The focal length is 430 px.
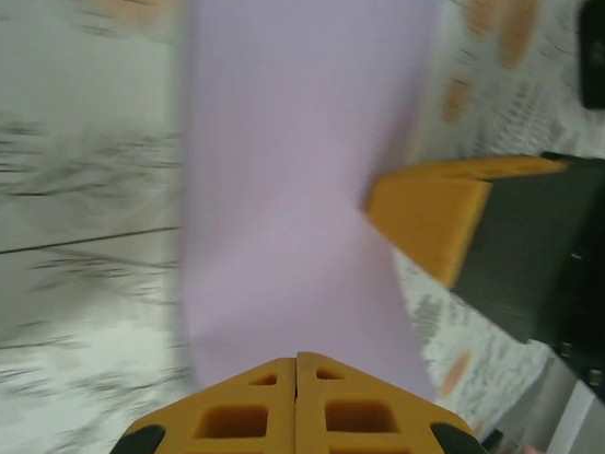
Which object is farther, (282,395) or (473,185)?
(473,185)

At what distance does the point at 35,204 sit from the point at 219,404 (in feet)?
0.166

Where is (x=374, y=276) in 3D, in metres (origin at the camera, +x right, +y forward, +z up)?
(0.030, 0.182, -0.021)

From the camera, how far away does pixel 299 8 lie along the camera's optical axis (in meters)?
0.107

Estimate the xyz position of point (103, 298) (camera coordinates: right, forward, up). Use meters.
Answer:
(-0.045, 0.096, -0.016)

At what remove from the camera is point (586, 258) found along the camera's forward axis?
13.8 cm

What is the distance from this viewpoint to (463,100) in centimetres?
18.4

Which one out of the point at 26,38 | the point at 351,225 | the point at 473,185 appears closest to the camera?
the point at 26,38

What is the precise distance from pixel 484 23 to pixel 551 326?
12.0 cm

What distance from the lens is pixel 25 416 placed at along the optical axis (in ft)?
0.305

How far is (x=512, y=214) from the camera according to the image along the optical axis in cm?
13.2

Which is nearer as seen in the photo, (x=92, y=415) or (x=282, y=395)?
(x=282, y=395)

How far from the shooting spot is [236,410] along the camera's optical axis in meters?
0.072

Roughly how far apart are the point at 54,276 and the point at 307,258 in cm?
7.9

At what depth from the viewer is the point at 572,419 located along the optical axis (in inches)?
27.93

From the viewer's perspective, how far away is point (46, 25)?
7.0 cm

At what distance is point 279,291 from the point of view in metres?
0.140

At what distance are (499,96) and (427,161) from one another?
0.062 m

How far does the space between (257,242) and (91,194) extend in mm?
51

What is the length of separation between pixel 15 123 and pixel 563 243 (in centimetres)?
14.7

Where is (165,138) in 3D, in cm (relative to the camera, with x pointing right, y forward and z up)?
(-3.0, 9.3, 2.0)

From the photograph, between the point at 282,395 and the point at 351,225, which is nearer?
the point at 282,395

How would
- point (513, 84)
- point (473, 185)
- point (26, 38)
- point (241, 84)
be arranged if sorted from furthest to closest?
1. point (513, 84)
2. point (473, 185)
3. point (241, 84)
4. point (26, 38)
